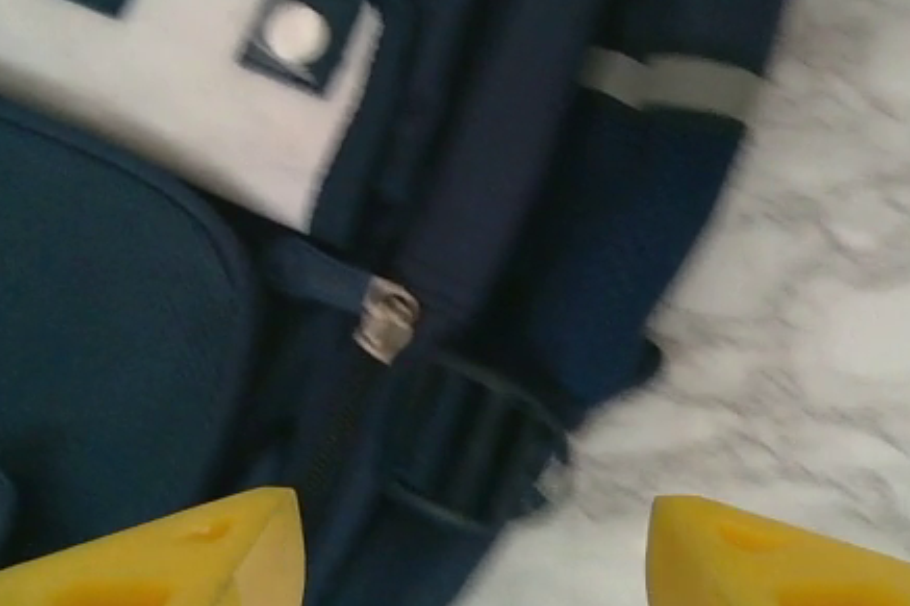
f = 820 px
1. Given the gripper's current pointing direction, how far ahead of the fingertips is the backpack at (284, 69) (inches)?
About 4.7in along the axis.
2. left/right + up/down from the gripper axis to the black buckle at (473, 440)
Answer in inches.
Move the gripper 0.1in to the left and 1.6in down.
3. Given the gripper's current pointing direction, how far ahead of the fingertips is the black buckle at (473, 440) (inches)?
About 2.3in along the axis.
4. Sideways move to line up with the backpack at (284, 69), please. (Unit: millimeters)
That's 46mm to the left.
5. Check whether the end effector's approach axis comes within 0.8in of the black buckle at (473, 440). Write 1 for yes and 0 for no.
0
